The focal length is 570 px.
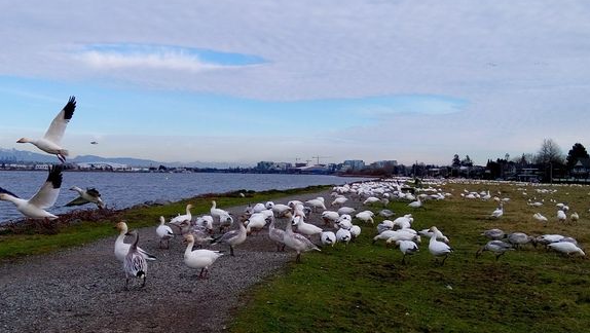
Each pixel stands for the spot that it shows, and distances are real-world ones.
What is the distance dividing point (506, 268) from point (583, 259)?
3222 mm

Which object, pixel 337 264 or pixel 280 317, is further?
pixel 337 264

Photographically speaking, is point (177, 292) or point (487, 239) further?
point (487, 239)

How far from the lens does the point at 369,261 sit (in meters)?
16.5

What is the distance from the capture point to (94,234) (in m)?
20.8

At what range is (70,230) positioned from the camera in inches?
895

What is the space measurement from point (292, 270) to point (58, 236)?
1069 cm

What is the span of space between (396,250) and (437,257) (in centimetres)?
215

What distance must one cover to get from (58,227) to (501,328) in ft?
61.6

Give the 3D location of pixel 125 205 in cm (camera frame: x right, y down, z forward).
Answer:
(-1345, 308, 4401)

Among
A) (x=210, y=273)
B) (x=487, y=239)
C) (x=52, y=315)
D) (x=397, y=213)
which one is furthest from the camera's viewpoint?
(x=397, y=213)

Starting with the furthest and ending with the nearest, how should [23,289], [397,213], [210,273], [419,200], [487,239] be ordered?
[419,200]
[397,213]
[487,239]
[210,273]
[23,289]

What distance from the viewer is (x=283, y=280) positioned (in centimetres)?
1315

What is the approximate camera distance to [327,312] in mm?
10282

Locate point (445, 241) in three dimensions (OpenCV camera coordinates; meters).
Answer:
(4.71, 2.41, 19.05)

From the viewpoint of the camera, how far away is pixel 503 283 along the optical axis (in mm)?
14039

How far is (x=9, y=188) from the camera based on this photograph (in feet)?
231

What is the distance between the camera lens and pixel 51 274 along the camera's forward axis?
42.7ft

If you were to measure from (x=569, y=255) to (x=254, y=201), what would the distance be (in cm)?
2815

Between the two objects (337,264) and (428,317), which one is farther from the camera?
(337,264)

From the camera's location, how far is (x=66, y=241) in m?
19.0

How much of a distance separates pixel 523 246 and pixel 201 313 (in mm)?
13896

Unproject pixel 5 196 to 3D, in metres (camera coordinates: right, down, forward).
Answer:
(-5.75, 0.60, 10.69)
